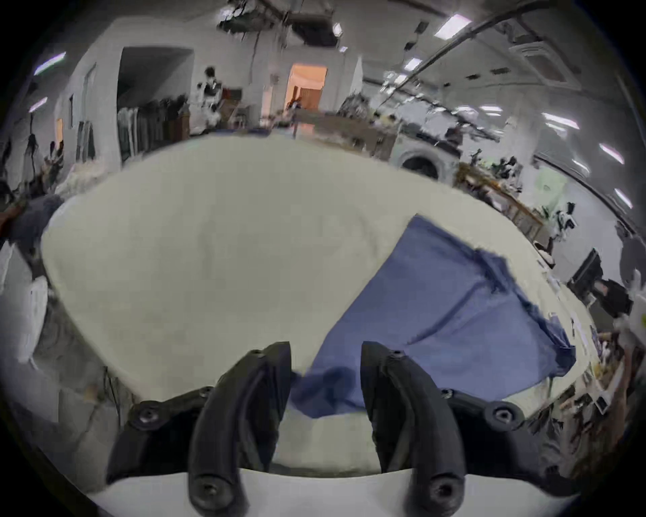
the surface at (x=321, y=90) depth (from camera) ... 173.7in
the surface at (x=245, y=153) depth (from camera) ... 20.4in
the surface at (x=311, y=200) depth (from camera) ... 14.0in
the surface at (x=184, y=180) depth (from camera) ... 13.6in
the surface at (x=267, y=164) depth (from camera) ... 18.4in
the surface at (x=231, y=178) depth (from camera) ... 14.7in
